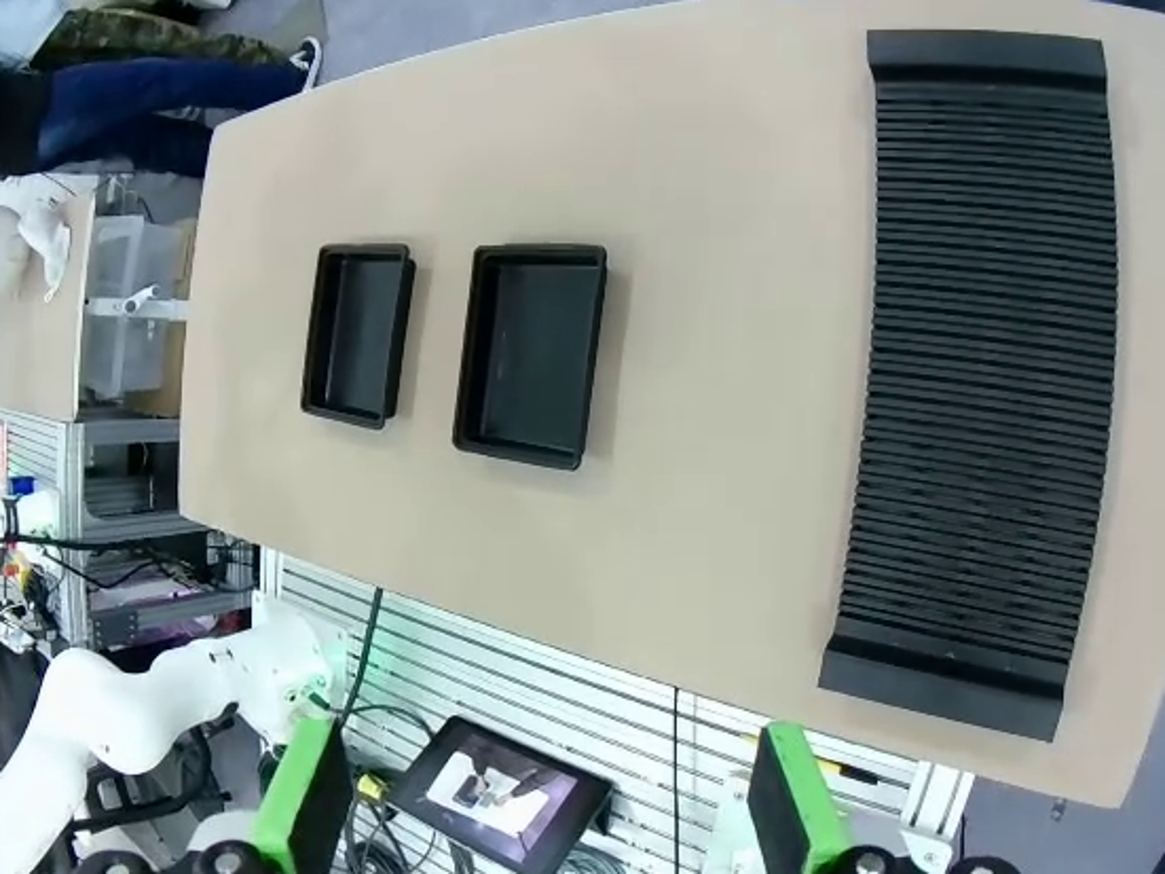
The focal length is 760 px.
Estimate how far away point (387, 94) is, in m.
0.751
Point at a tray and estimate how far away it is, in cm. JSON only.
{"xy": [531, 326], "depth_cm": 67.5}
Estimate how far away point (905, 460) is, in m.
0.484
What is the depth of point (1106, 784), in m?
0.422
